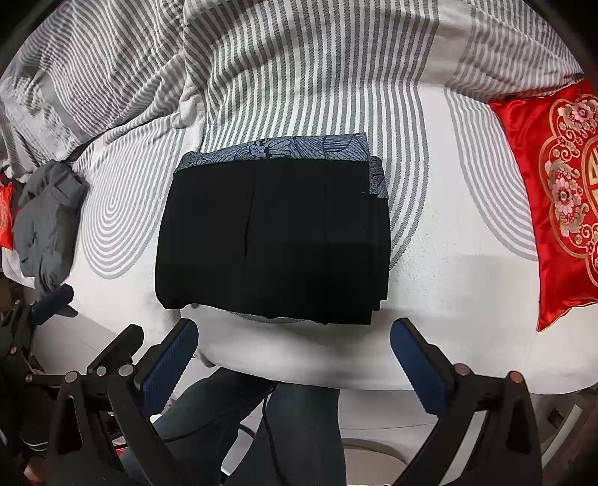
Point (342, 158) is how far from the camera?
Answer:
About 21.2 cm.
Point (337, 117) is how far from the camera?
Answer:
About 28.9 cm.
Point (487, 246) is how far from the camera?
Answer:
About 23.2 cm.
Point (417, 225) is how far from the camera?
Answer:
About 25.5 cm.
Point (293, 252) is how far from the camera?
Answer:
About 21.9 cm.
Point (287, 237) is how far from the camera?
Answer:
About 22.2 cm.
